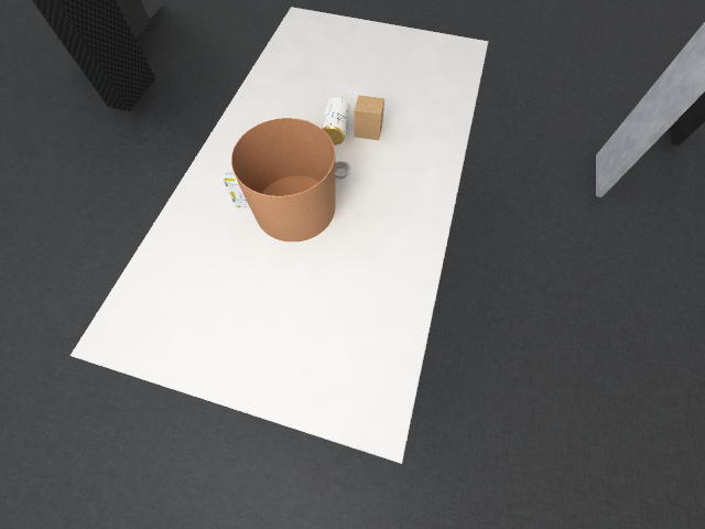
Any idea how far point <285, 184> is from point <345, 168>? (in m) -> Roughly 0.163 meters.
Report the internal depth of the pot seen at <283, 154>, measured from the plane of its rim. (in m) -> Roughly 0.183 meters.
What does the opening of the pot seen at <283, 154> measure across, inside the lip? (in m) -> Roughly 0.212 meters.
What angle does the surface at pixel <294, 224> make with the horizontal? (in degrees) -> Roughly 88°.
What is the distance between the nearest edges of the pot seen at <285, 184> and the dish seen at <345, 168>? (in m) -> Roughly 0.031 meters.
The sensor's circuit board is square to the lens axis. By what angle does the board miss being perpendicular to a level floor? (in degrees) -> Roughly 63°.
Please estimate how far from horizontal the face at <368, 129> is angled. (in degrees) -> Roughly 90°.
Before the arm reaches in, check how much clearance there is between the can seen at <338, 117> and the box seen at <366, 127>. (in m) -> Roughly 0.021 meters.
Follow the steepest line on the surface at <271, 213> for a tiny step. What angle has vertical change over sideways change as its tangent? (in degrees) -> Roughly 88°.
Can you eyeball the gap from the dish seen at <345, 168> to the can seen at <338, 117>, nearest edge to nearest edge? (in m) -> Roughly 0.068 meters.
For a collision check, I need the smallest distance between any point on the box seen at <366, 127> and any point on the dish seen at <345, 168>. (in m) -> Roughly 0.109 meters.
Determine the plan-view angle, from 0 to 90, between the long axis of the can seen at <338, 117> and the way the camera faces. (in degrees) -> Roughly 7°.
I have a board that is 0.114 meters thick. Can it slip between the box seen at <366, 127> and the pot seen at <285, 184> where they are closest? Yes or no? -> Yes.
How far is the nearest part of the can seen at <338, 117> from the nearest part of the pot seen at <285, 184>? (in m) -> Roughly 0.118 meters.
